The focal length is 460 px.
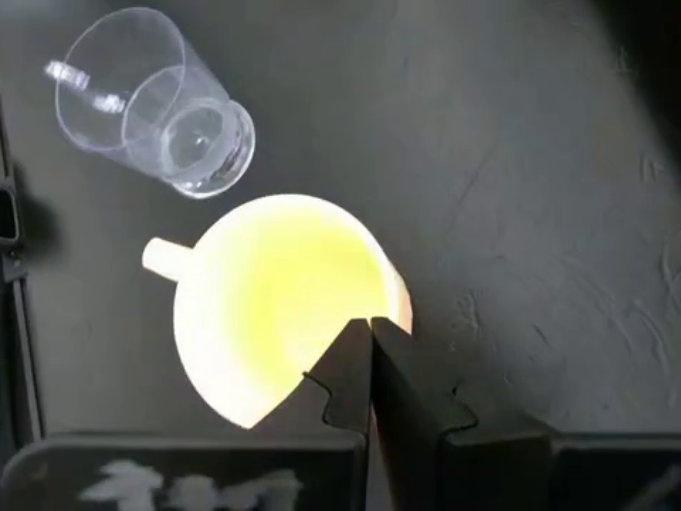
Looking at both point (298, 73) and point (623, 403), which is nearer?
point (623, 403)

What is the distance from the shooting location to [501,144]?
25.4 cm

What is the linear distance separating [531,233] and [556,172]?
3.5 cm

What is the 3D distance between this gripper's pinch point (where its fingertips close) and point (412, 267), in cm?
14.6

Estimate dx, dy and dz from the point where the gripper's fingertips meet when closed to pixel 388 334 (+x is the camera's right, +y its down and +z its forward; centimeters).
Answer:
(0.4, -0.3, -1.6)

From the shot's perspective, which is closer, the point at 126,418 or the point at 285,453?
the point at 285,453

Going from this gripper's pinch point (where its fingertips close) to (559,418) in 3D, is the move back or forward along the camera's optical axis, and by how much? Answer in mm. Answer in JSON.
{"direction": "forward", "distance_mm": 106}

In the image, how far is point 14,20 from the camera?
359mm

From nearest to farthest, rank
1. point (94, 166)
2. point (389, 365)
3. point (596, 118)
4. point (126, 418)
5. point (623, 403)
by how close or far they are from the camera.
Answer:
point (389, 365)
point (623, 403)
point (596, 118)
point (126, 418)
point (94, 166)

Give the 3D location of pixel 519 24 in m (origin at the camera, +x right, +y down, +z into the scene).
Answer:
(0.103, -0.133, 0.268)

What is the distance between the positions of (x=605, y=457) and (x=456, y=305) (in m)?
0.211

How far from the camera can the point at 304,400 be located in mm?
66

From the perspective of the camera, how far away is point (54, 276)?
0.314 m

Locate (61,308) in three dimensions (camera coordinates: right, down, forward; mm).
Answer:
(-193, 37, 308)

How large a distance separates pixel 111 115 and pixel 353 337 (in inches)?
8.67

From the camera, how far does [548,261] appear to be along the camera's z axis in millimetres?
233

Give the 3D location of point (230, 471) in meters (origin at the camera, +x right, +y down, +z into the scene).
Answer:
(-0.008, 0.016, 0.033)

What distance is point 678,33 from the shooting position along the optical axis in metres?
0.241

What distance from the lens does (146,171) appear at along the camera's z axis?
0.247 meters

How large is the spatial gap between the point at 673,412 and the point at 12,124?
17.94 inches

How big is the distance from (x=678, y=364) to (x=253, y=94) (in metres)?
0.281

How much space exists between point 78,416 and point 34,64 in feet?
0.881

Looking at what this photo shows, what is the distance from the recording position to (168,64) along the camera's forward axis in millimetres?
259

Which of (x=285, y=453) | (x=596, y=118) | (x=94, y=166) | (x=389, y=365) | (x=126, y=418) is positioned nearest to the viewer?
(x=285, y=453)

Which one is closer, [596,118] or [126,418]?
[596,118]

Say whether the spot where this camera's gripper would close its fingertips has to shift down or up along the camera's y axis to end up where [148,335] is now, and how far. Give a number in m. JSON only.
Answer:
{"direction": "down", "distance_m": 0.032}

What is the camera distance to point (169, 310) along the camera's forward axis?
285mm
